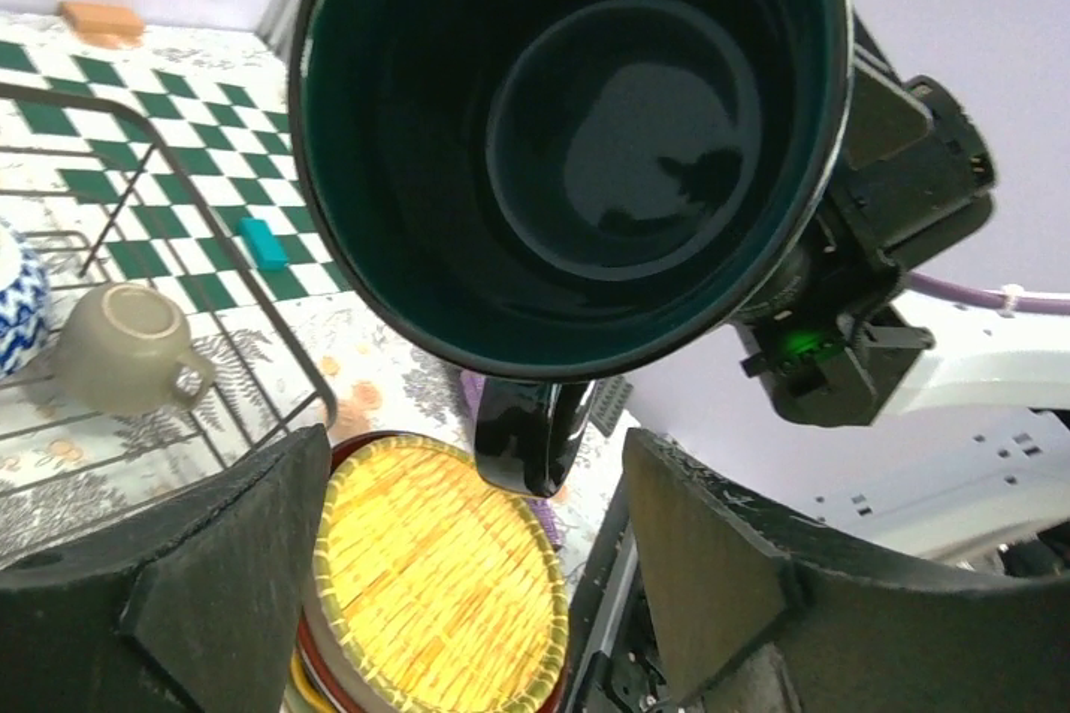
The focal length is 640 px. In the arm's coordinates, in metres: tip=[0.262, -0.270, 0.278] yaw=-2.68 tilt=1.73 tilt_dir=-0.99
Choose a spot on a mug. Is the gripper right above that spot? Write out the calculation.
Mug: pixel (568, 151)
Spot straight below the gripper: (472, 442)
Gap right in the picture ≈ -0.013 m, after correcting for the viewing angle (in raw pixels, the point is right of the landing spot)
Gap up in the picture ≈ 0.040 m
Picture right, in the arm's axes = (cos(yaw), sin(yaw)) = (cos(-2.68), sin(-2.68)) = (-0.895, -0.445)
Picture up, in the arm's axes = (-sin(yaw), cos(yaw)) = (0.445, -0.895)
Move = gap right * picture right + gap up * picture up = -0.013 * (-0.895, -0.445) + 0.040 * (0.445, -0.895) = (0.029, -0.030) m
New position = tip + move = (0.262, -0.270) + (0.029, -0.030) = (0.291, -0.300) m
Length of the move = sqrt(0.029^2 + (-0.030)^2) = 0.042 m
Lined up (within 0.02 m)? 0.042 >= 0.02, so no
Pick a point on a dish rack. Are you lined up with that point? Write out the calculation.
Dish rack: pixel (5, 507)
Spot straight below the gripper: (472, 442)
Gap right in the picture ≈ -0.103 m
Gap up in the picture ≈ 0.098 m, after correcting for the viewing angle (in raw pixels, the point is below the landing spot)
Picture right, in the arm's axes = (cos(yaw), sin(yaw)) = (cos(-2.68), sin(-2.68)) = (-0.895, -0.445)
Picture up, in the arm's axes = (-sin(yaw), cos(yaw)) = (0.445, -0.895)
Move = gap right * picture right + gap up * picture up = -0.103 * (-0.895, -0.445) + 0.098 * (0.445, -0.895) = (0.136, -0.042) m
New position = tip + move = (0.262, -0.270) + (0.136, -0.042) = (0.398, -0.312) m
Length of the move = sqrt(0.136^2 + (-0.042)^2) = 0.142 m
Lined up (within 0.02 m)? 0.142 >= 0.02, so no
